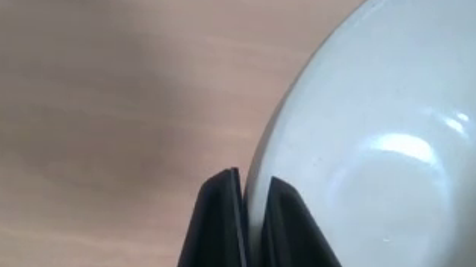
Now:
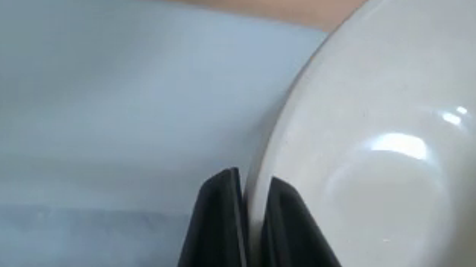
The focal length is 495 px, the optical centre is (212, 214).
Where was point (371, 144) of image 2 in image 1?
moved
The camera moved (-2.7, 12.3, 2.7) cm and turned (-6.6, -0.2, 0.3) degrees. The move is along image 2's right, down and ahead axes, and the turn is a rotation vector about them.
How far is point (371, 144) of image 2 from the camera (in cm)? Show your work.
In image 1: it moved, so can't triangulate
Estimated depth ~ 16.5 cm
